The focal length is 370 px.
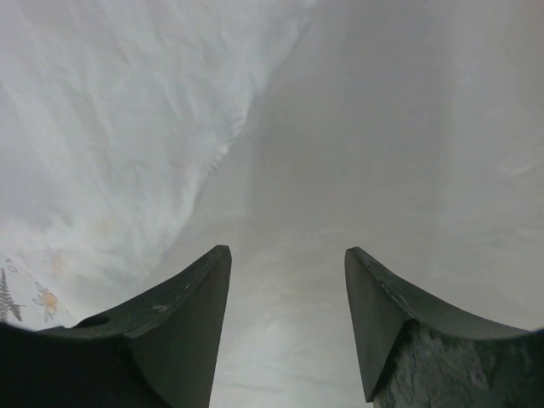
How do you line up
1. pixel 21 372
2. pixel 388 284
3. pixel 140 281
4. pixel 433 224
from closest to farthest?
1. pixel 21 372
2. pixel 388 284
3. pixel 433 224
4. pixel 140 281

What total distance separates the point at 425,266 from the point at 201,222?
15.8 centimetres

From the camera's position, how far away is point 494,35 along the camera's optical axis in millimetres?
205

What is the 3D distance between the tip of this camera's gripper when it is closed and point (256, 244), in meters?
0.116

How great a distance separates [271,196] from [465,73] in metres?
0.142

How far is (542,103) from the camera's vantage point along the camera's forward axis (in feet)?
0.674

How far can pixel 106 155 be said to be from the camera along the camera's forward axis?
0.277 meters

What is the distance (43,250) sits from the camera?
12.19 inches

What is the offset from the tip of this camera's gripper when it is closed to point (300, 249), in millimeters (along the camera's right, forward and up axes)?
(14, 108, -12)

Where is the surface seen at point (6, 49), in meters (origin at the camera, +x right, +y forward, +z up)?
(-0.197, 0.282, 0.115)

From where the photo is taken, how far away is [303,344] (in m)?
0.271

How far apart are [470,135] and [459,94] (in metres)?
0.025

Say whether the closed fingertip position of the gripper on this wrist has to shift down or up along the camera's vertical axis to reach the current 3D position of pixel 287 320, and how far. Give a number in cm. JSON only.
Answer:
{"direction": "down", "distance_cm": 6.6}

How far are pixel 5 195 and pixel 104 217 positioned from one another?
3.63 inches

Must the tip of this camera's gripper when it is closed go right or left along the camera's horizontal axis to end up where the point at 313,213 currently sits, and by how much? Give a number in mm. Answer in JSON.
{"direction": "right", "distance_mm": 22}

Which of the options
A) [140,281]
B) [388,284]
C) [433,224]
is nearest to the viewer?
[388,284]

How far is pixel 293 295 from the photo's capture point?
26.5cm

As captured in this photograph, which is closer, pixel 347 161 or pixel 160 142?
pixel 347 161

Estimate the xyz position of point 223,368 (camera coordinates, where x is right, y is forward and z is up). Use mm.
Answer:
(-38, 291, -130)

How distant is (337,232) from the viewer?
249mm

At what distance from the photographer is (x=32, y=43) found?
0.275m

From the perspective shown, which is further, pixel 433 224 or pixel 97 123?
pixel 97 123

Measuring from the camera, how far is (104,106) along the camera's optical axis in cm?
26.9

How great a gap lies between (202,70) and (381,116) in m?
0.121

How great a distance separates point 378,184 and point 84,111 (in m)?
0.217

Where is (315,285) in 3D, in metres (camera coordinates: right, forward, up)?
(0.031, 0.259, -0.058)

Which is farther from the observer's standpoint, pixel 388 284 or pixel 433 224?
pixel 433 224
